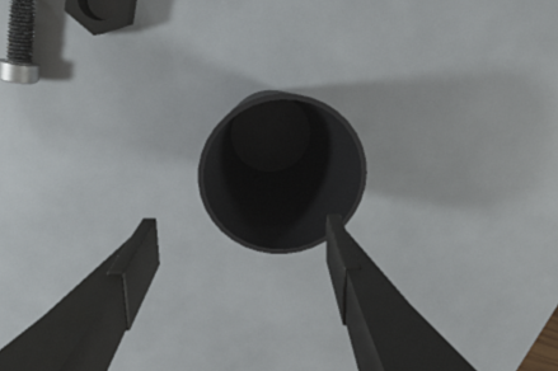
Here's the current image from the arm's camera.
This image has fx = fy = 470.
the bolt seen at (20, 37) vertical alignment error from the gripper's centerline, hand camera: 2.7 inches up
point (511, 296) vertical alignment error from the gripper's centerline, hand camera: 5.8 inches down
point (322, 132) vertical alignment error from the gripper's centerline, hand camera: 0.3 inches up
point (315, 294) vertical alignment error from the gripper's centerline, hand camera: 5.4 inches down
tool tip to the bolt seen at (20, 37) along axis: 6.0 inches
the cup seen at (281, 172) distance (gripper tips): 7.0 inches
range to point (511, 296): 15.8 inches
